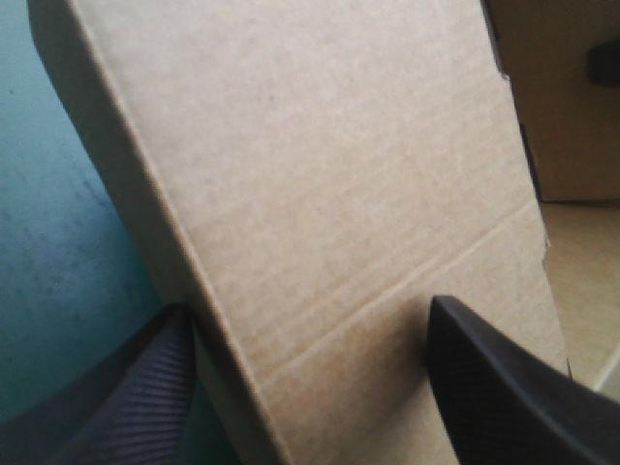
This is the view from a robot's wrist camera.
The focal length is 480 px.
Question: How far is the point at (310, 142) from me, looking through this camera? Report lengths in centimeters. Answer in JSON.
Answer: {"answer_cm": 10.9}

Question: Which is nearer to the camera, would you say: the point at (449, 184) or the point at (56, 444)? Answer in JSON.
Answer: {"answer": "point at (56, 444)"}

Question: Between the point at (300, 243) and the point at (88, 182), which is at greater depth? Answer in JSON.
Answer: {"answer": "point at (88, 182)"}

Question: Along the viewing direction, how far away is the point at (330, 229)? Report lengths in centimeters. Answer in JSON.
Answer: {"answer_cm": 11.2}

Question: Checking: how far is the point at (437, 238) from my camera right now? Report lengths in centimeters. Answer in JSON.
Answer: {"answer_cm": 13.1}

